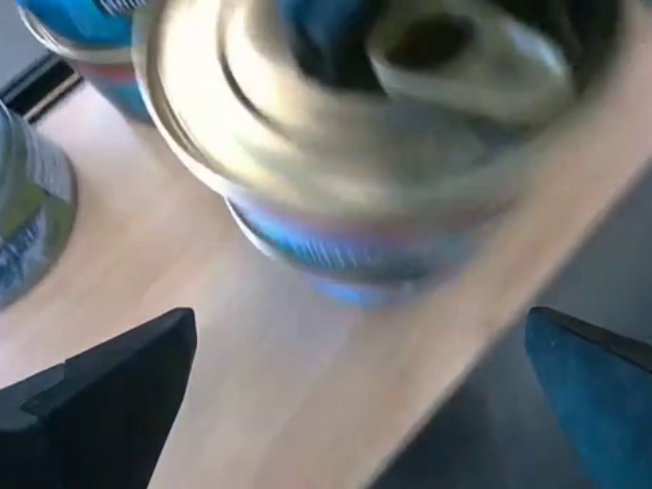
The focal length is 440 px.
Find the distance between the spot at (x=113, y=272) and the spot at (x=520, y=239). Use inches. Approx. 5.7 inches
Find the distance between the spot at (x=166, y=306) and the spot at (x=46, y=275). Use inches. Approx. 2.1 inches
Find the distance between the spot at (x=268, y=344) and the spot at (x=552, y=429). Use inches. Approx. 3.6 inches
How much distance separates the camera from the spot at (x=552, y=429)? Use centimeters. Approx. 13.1 centimeters
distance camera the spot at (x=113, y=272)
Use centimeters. Approx. 16.3 centimeters
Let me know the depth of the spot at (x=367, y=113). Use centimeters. Approx. 7.2 centimeters
